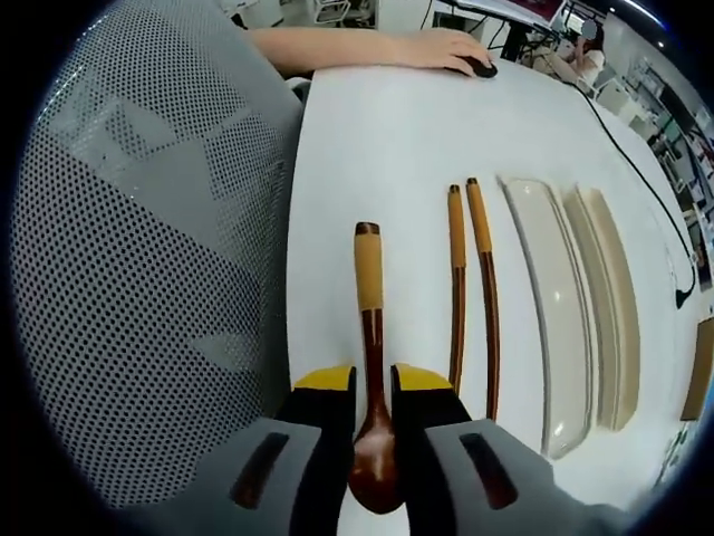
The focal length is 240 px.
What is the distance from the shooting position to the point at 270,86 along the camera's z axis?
166mm

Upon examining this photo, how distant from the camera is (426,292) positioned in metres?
0.139

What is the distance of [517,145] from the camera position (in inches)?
7.32

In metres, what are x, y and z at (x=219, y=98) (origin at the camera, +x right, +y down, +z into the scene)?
(-0.114, -0.123, 0.120)

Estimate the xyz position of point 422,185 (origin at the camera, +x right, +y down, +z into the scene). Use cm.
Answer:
(3.9, -5.5, 16.5)

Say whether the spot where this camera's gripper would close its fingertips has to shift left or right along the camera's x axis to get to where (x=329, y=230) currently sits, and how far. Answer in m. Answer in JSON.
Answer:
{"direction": "left", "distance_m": 0.037}

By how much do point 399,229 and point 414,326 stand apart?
0.063m

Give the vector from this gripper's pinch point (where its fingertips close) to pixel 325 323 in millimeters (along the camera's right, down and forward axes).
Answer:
(-37, -18, 5)

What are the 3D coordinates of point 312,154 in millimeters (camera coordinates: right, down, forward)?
(-46, -87, 177)

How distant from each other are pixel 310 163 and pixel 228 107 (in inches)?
3.43

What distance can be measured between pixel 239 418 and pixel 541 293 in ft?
0.741

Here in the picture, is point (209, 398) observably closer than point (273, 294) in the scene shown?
Yes

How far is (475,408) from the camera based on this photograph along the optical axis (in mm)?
113

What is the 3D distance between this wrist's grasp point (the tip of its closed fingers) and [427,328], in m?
0.028

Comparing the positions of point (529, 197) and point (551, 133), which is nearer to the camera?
point (529, 197)

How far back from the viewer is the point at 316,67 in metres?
0.234

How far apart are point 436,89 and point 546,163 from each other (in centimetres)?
14.9

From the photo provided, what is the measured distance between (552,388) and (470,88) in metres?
0.331

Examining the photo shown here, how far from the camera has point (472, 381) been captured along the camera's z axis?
0.391 ft

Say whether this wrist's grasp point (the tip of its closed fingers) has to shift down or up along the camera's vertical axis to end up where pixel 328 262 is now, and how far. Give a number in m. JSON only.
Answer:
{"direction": "up", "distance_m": 0.054}

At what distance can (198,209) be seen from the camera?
0.387 feet

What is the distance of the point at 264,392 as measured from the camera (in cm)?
14.0

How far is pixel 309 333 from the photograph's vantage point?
5.16 inches

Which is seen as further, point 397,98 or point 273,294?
point 397,98

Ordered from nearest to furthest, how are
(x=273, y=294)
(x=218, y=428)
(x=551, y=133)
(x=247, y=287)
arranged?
(x=218, y=428), (x=247, y=287), (x=273, y=294), (x=551, y=133)

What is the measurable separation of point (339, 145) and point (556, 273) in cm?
20.4

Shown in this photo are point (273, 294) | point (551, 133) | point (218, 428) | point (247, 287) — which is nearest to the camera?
point (218, 428)
